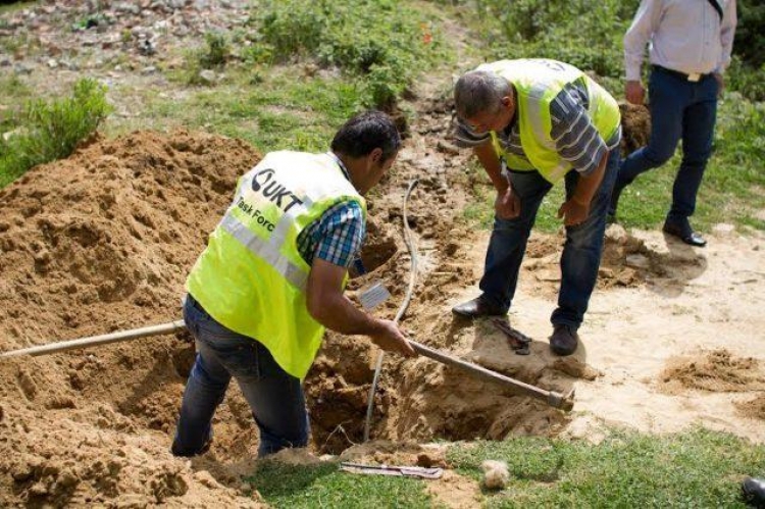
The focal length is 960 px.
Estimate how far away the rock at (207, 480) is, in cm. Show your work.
Edges: (197, 471), (215, 488)
Actual size ≈ 10.9 cm
Size in the image = sqrt((215 - 197)^2 + (488 - 471)^2) = 25 px
Distance from the camera = focal length * actual size / size in the image = 960 * 10.9 / 25 = 418.6 cm
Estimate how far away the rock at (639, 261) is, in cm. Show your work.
Edges: (625, 259), (649, 263)
Actual size ≈ 18.3 cm
Size in the image = sqrt((649 - 625)^2 + (263 - 259)^2) = 24 px
Distance from the camera = focal length * actual size / size in the image = 960 * 18.3 / 24 = 732.0 cm
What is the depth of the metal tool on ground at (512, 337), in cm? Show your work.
Edges: (491, 320), (530, 351)
Actual size ≈ 30.4 cm
Size in the image = sqrt((530 - 491)^2 + (351 - 320)^2) = 50 px
Distance from the camera = focal length * actual size / size in the image = 960 * 30.4 / 50 = 583.7 cm
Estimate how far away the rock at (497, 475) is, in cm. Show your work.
Edges: (495, 460), (495, 490)
Actual size ≈ 13.8 cm
Size in the image = 490 - 460 = 30 px
Distance from the camera = focal length * actual size / size in the image = 960 * 13.8 / 30 = 441.6 cm
